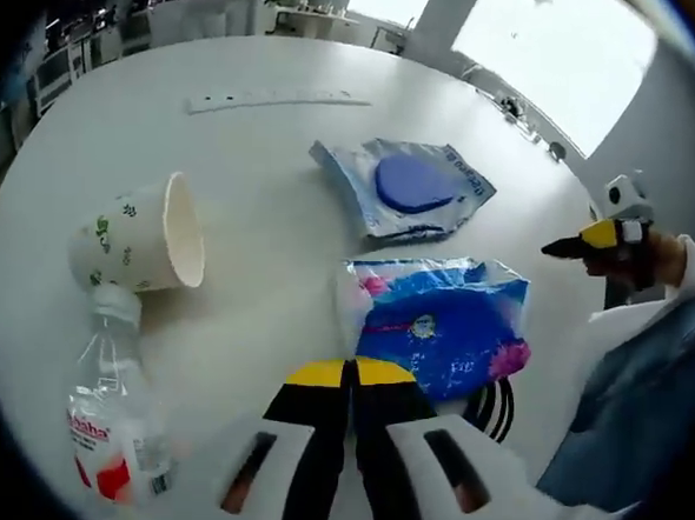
[INFO] farther one between point column 197, row 399 and point column 278, row 439: Point column 197, row 399
[INFO] point column 197, row 399 / point column 412, row 77 distance: 88.0 cm
[INFO] greater camera distance (point column 427, row 132, point column 154, row 218): Point column 427, row 132
[INFO] point column 249, row 352 camera depth: 13.3 cm
[INFO] estimated 3D distance, point column 278, row 439 to point column 219, row 122: 30.5 cm
[INFO] point column 412, row 77 distance from lens: 61.0 cm
[INFO] viewer distance to point column 219, row 122: 23.1 cm
